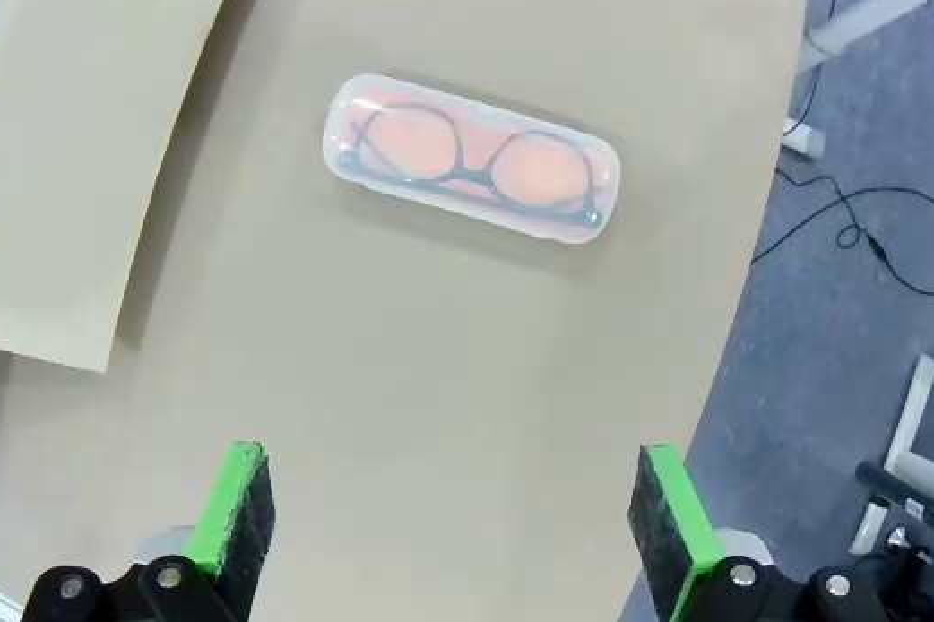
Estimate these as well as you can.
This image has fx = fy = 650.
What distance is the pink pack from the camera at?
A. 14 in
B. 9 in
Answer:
A. 14 in
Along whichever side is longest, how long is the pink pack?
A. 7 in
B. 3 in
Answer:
A. 7 in
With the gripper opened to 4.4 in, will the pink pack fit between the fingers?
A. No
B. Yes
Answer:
B. Yes
